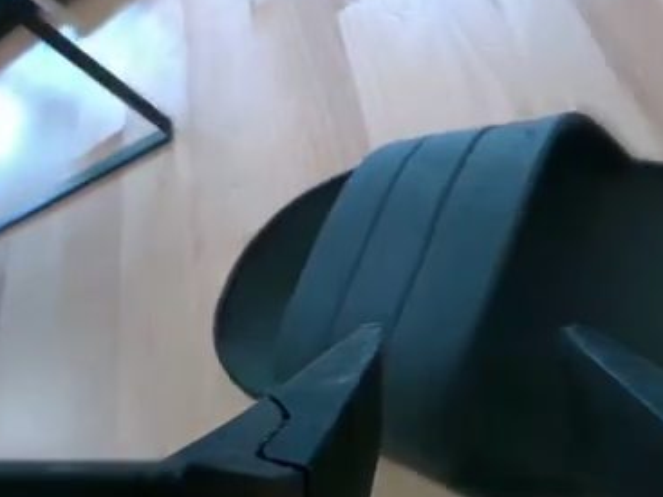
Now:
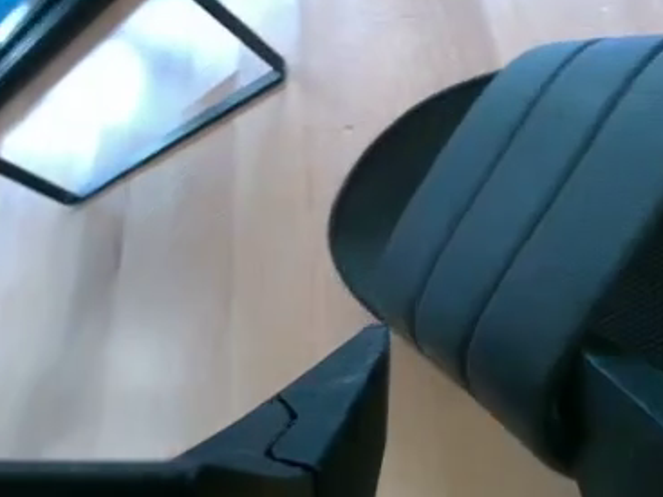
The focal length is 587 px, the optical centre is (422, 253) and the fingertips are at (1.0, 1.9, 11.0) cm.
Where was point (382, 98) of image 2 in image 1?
[267, 162]
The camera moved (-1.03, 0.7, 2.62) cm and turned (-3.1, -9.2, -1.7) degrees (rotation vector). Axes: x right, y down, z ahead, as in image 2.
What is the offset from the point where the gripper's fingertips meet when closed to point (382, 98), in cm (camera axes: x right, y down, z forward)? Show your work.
Match in image 1: (267, 162)
Lens distortion: small
Corrected for the turn = (267, 162) rotated by (3.1, 9.2, 1.7) degrees = (367, 129)
Disparity in y = 129 - 98 = 31 px
Pixels from centre = 129 - 253 = -124 px
Depth = (focal length * move down - pixels from centre * move ahead) / disparity = (587 * 0.7 - (-124) * 2.62) / 31 = (410.9 - (-324.88)) / 31 = 735.78 / 31 = 23.7 cm
Right of the camera = (x - centre x) * depth / focal length = (382 - 422) * 23.7 / 587 = -1.6 cm
Down from the camera = (y - centre y) * depth / focal length = (98 - 253) * 23.7 / 587 = -6.3 cm
Offset = (right, down, depth) - fingertips = (-1.6, -6.3, 23.7) - (1.0, 1.9, 11.0) = (-2.6, -8.2, 12.7) cm
Between the fingers? no
